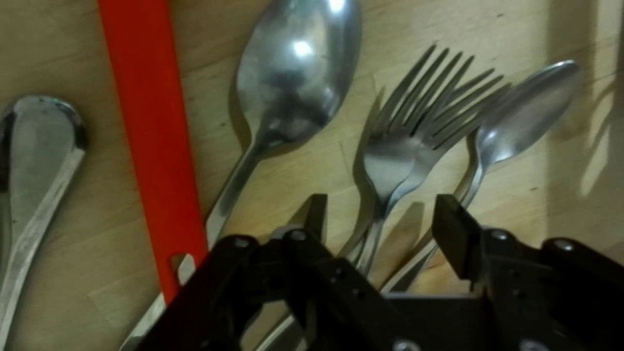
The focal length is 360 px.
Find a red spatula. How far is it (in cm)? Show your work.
Pixel: (150, 122)
Edges: (131, 152), (189, 140)
Size in the image = sqrt((189 - 131)^2 + (152 - 140)^2) = 59 px
Physical size ≈ 2.0 cm
Distance from the camera = focal length * physical size / size in the image = 360 * 2.0 / 59 = 12.2 cm
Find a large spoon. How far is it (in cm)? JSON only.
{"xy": [297, 73], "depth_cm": 12.9}
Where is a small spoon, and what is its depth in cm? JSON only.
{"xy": [532, 112], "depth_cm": 15.9}
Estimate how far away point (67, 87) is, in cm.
12.1
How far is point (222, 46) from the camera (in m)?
0.129
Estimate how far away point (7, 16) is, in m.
0.109
